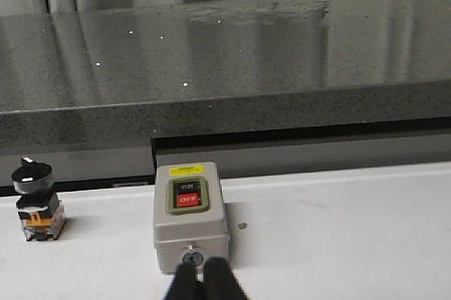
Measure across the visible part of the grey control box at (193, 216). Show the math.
Actual size ~ 5.6 cm
Endpoints: (153, 220), (225, 214)
Size in the image = sqrt((225 - 153)**2 + (220 - 214)**2) = 72 px
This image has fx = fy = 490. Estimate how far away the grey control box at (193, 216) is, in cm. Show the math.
Depth = focal length * actual size / size in the image = 490 * 5.6 / 72 = 38.1 cm
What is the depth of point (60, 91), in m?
0.54
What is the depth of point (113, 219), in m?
0.48
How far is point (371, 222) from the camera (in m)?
0.44
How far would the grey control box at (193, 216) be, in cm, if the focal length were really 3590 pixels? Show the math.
Depth = focal length * actual size / size in the image = 3590 * 5.6 / 72 = 279.2 cm
